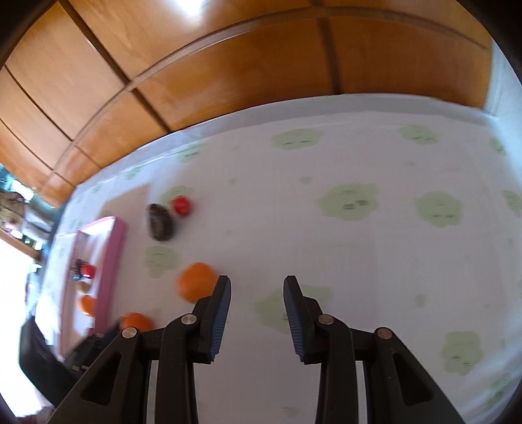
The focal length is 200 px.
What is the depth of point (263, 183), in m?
0.236
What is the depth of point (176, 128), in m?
0.409
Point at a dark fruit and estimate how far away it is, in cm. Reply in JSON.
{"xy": [162, 225], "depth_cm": 22.7}
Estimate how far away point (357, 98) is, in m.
0.252
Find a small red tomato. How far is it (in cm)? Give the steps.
Position in the image: (182, 204)
Opposite edges: (174, 197), (190, 213)
Apparent span = √((190 - 174)² + (213 - 197)²) = 23 px
Physical span ≈ 3.0 cm
Distance = focal length × physical span / apparent span = 200 × 3.0 / 23 = 26.1 cm
